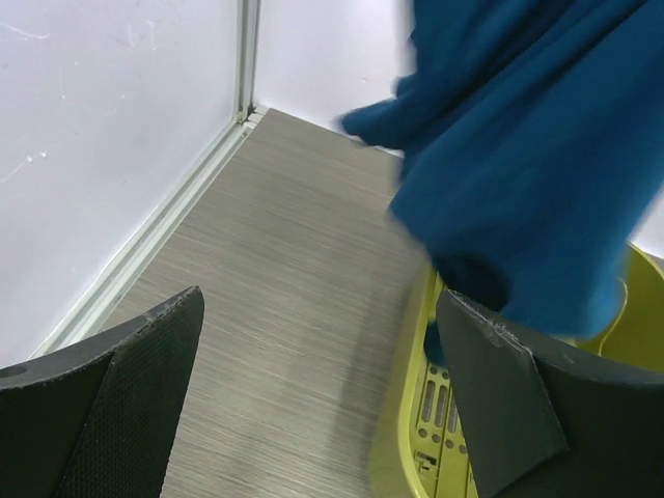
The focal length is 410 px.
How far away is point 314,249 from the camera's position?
1.918ft

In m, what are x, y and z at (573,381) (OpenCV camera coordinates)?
(0.043, 0.023, 0.073)

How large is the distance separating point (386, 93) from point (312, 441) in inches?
21.67

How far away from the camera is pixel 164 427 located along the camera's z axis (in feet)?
0.38

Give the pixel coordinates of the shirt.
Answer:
(529, 156)

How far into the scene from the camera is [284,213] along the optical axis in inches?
24.16

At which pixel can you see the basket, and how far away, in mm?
(398,432), 293 mm

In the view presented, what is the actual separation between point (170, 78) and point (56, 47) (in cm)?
18.6

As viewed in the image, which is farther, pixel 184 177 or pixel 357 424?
pixel 184 177

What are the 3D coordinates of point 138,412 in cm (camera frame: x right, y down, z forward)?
(-4.8, 4.0, 10.0)

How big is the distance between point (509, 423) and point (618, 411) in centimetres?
4.0

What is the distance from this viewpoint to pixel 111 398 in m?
0.09

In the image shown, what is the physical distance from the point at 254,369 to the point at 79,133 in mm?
313

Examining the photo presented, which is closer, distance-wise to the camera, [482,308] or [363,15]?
[482,308]

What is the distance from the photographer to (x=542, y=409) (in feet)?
0.27

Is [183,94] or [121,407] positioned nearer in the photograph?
[121,407]

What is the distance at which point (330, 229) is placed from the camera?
61.2 cm

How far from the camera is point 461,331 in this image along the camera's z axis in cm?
13.1

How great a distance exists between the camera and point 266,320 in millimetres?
505
